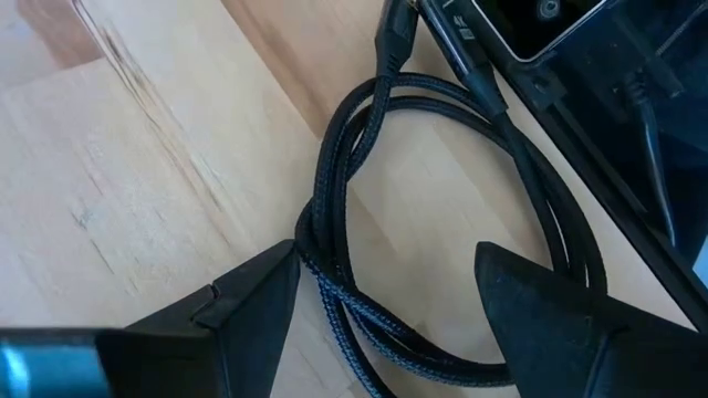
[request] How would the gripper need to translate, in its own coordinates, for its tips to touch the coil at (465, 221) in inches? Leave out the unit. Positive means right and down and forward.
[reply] 1.2, -0.2, 1.0
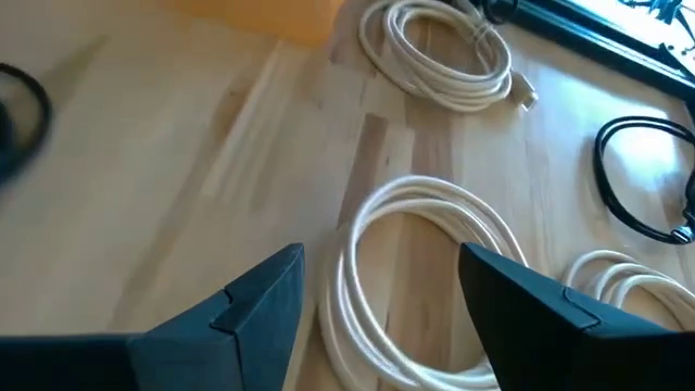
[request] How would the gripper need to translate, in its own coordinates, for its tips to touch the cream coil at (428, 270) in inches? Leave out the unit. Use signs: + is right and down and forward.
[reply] 1.6, 3.0, 4.3
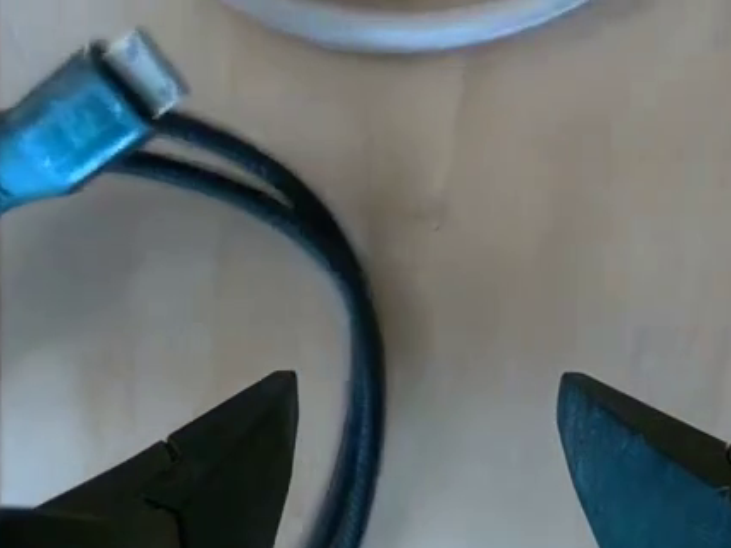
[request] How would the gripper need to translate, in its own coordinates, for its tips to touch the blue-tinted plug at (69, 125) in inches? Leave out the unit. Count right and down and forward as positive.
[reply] -2.2, -2.1, -0.5
